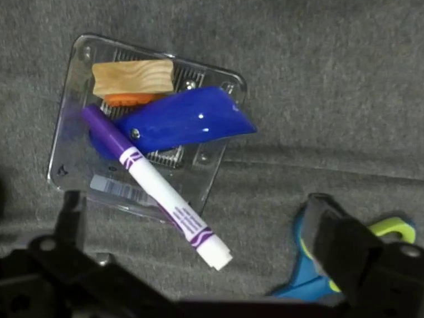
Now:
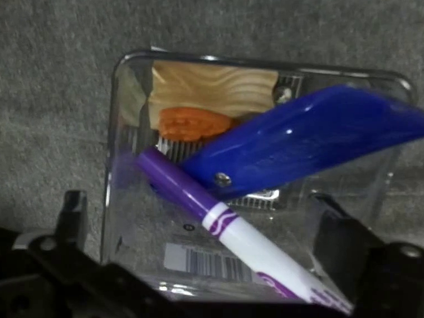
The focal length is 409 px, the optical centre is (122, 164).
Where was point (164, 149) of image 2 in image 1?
[105, 110]
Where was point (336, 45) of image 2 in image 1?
[226, 54]
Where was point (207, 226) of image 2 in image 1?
[122, 161]
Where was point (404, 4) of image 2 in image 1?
[269, 32]
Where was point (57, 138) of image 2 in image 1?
[26, 96]
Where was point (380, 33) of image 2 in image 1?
[254, 49]
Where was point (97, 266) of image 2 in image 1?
on the gripper
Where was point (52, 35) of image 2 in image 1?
[31, 18]
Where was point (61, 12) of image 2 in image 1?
[40, 2]
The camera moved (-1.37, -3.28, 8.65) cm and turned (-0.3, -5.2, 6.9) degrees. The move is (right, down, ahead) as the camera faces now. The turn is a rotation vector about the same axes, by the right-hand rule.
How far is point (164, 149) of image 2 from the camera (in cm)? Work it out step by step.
In image 1: (105, 110)
Lens distortion: small
Corrected for the turn = (105, 110) rotated by (0.3, 5.2, -6.9) degrees = (136, 108)
Parallax in y = 108 − 149 = -41 px
Pixels from centre = 108 − 164 = -56 px
Depth = (focal length × move down − pixels from centre × move ahead) ÷ parallax = (409 × (-3.28) − (-56) × 8.65) ÷ (-41) = (-1341.52 − (-484.4)) ÷ (-41) = -857.12 ÷ (-41) = 20.9 cm
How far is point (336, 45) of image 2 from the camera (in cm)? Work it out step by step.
In image 1: (226, 54)
Lens distortion: small
Corrected for the turn = (226, 54) rotated by (0.3, 5.2, -6.9) degrees = (252, 34)
Parallax in x = 252 − 336 = -84 px
Pixels from centre = 252 − 122 = 130 px
Depth = (focal length × move right − pixels from centre × move ahead) ÷ parallax = (409 × (-1.37) − 130 × 8.65) ÷ (-84) = (-560.33 − 1124.5) ÷ (-84) = -1684.83 ÷ (-84) = 20.1 cm
